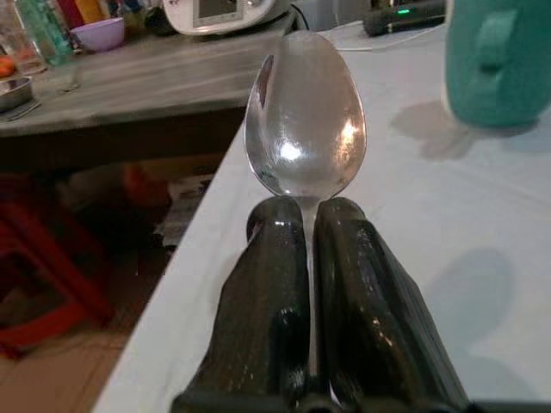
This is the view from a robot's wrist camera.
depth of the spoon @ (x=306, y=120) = 4.7 inches.
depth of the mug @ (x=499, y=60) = 8.6 inches.
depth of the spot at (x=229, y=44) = 29.0 inches.
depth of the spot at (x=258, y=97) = 4.9 inches.
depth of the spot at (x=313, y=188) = 4.6 inches.
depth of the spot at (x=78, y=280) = 40.1 inches.
